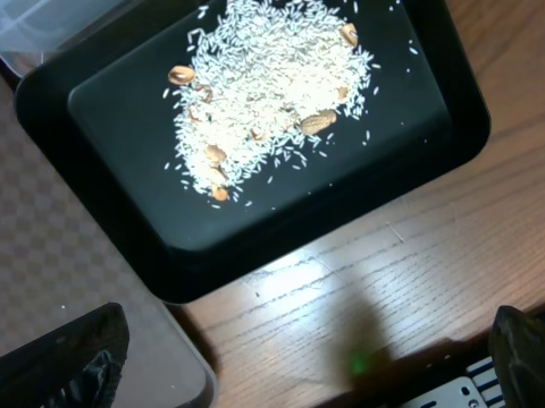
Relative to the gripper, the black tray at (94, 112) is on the left.
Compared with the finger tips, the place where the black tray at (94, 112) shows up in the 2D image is higher.
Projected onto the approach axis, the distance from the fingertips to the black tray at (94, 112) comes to 0.203m.
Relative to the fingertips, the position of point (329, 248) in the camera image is higher.
